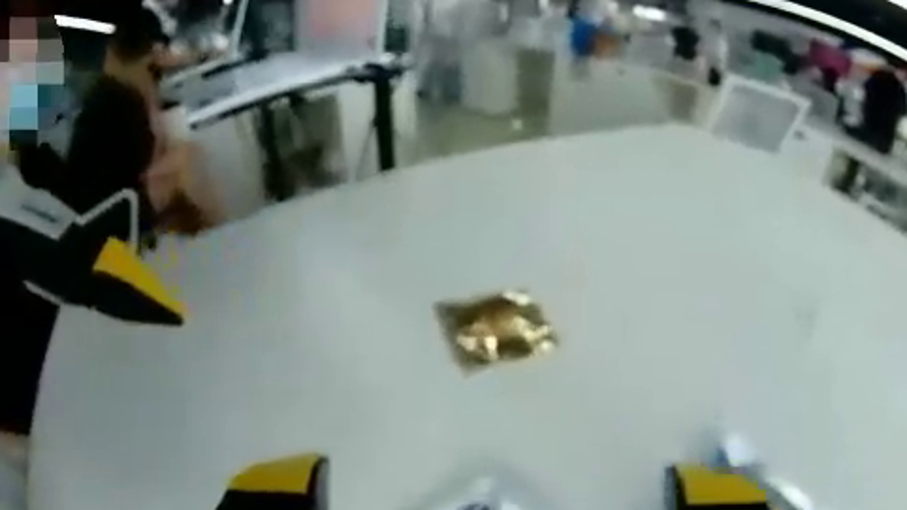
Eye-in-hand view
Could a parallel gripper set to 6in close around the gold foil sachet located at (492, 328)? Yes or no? yes
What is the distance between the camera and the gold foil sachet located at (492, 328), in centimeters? ~25.2cm
